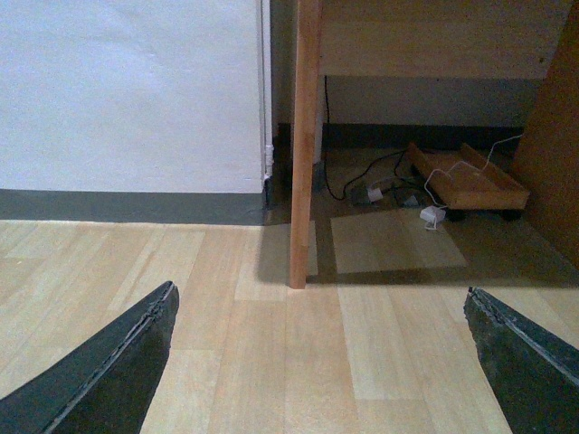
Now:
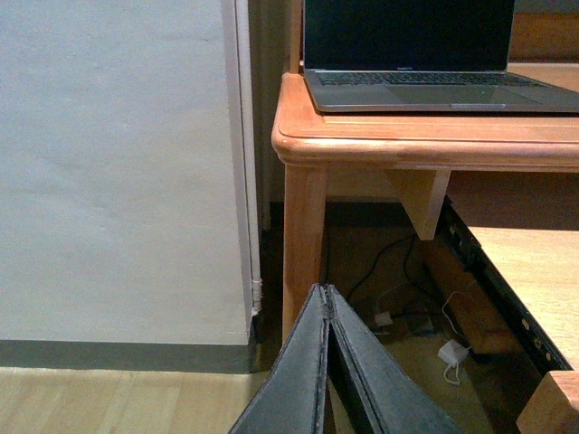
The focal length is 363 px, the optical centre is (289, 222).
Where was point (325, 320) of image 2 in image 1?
on the gripper
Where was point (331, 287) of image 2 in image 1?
on the gripper
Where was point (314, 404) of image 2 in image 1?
on the gripper
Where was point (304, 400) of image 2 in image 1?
on the gripper
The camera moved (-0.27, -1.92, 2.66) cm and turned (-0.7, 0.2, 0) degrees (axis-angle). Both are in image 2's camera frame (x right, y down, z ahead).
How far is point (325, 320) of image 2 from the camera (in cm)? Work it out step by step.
In image 1: it moves with the camera, so can't triangulate
Estimated depth: about 8.2 cm
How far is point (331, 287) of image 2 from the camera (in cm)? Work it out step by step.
In image 1: it moves with the camera, so can't triangulate
Estimated depth: about 9.7 cm
